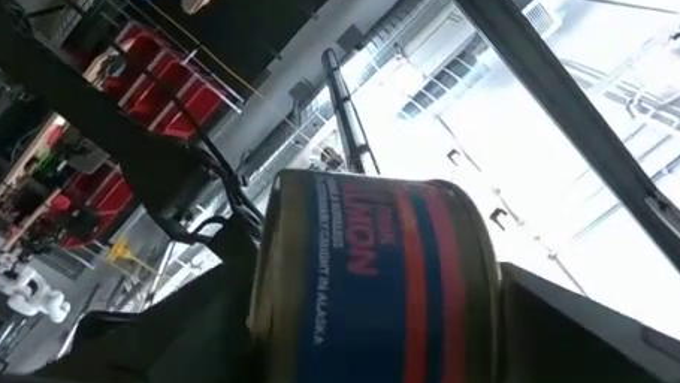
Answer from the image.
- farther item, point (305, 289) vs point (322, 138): Point (322, 138).
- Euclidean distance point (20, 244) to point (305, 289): 4.38 metres.
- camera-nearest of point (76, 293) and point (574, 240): Point (574, 240).
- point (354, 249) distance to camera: 0.09 metres.
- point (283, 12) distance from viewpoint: 3.87 metres.
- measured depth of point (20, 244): 3.66 metres.
